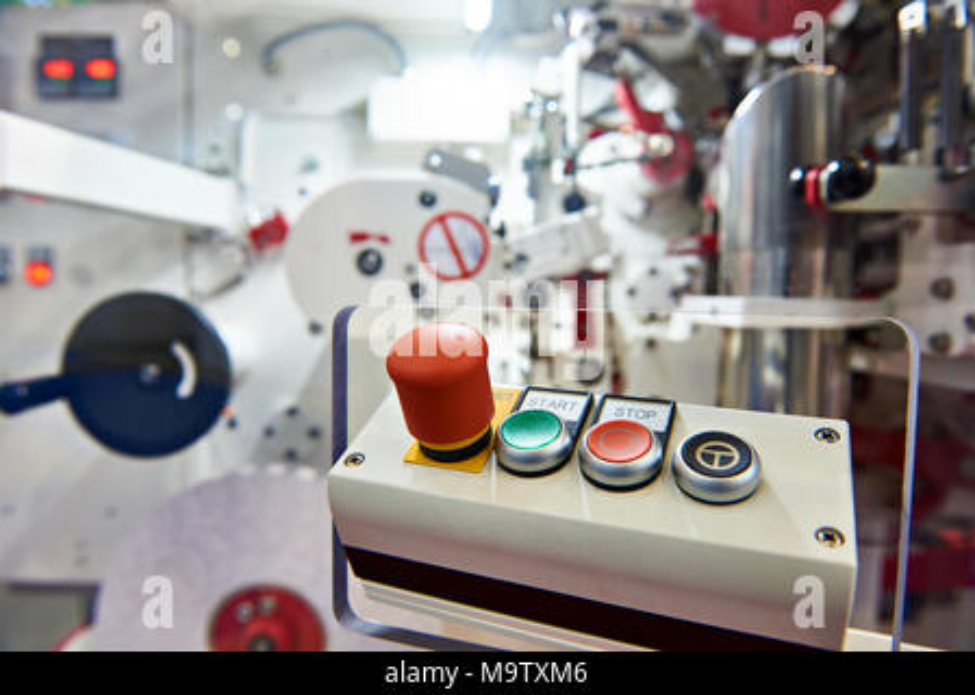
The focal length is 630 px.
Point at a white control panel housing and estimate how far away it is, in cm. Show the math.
Location: (628, 531)
Edges: (333, 504), (854, 552)
Span in pixels = √((854 - 333)² + (552 - 504)²) = 523 px
True span ≈ 20.4 cm
Depth = focal length · true span / span in pixels = 630 · 20.4 / 523 = 24.6 cm
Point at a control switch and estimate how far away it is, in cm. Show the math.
Location: (541, 431)
Edges: (504, 468), (580, 392)
Span in pixels = √((580 - 504)² + (468 - 392)²) = 107 px
True span ≈ 4.6 cm
Depth = focal length · true span / span in pixels = 630 · 4.6 / 107 = 27.1 cm
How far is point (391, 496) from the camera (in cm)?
27.0
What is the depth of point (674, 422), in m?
0.277
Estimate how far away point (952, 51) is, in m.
0.398
